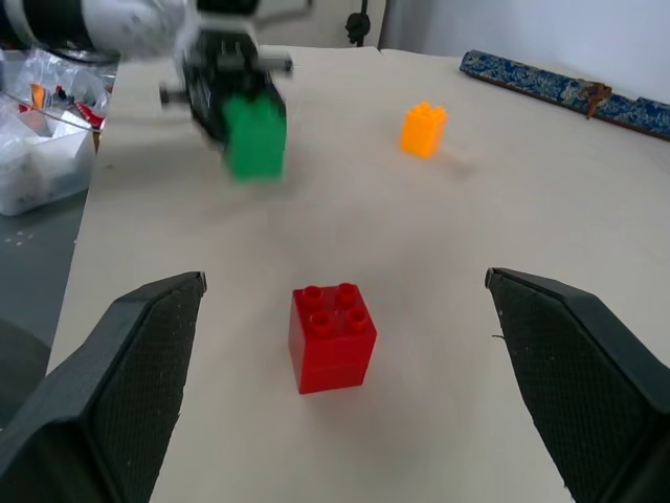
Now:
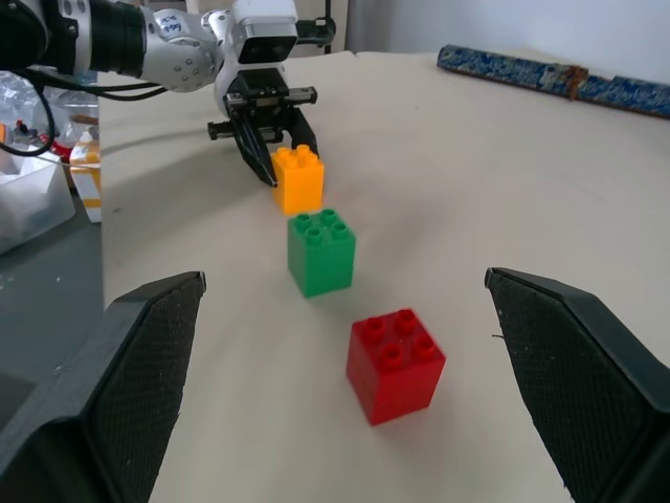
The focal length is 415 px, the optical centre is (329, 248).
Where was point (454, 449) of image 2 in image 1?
[376, 425]
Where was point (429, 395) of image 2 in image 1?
[363, 369]
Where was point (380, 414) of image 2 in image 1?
[308, 382]
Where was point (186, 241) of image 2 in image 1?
[168, 204]
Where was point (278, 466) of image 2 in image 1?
[201, 415]
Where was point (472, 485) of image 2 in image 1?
[384, 460]
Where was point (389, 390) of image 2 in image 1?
[317, 357]
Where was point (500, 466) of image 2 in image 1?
[417, 447]
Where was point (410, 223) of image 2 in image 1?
[391, 214]
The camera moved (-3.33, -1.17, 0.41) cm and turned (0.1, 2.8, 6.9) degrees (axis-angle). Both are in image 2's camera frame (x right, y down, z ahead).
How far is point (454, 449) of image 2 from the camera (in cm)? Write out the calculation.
Match in image 1: (376, 425)
Lens distortion: small
Corrected for the turn = (376, 425) rotated by (-0.1, -2.8, -6.9) degrees = (376, 419)
Shift in x = 376 − 454 = -78 px
Pixels from centre = 376 − 329 = 47 px
Depth = (focal length × move right − pixels from centre × move ahead) ÷ shift = (415 × (-3.33) − 47 × 0.41) ÷ (-78) = (-1381.95 − 19.27) ÷ (-78) = -1401.22 ÷ (-78) = 18.0 cm
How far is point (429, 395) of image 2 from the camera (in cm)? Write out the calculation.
Match in image 1: (363, 369)
Lens distortion: small
Corrected for the turn = (363, 369) rotated by (-0.1, -2.8, -6.9) degrees = (357, 366)
Shift in x = 357 − 429 = -72 px
Pixels from centre = 357 − 329 = 28 px
Depth = (focal length × move right − pixels from centre × move ahead) ÷ shift = (415 × (-3.33) − 28 × 0.41) ÷ (-72) = (-1381.95 − 11.48) ÷ (-72) = -1393.43 ÷ (-72) = 19.4 cm
